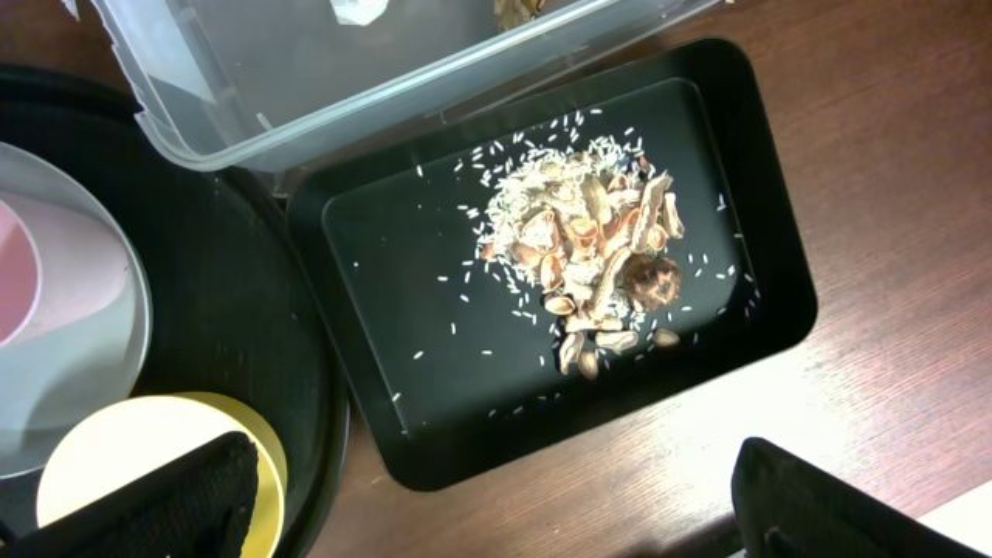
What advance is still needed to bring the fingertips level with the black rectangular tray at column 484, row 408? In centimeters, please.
Around 18.5cm
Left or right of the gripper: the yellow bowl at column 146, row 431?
Left
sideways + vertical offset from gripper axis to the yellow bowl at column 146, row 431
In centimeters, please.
Left: 17.9cm, then down: 10.8cm
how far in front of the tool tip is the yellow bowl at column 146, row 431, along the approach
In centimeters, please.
Around 12.8cm
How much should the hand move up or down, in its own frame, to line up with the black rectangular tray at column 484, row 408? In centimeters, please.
Down: 13.7cm
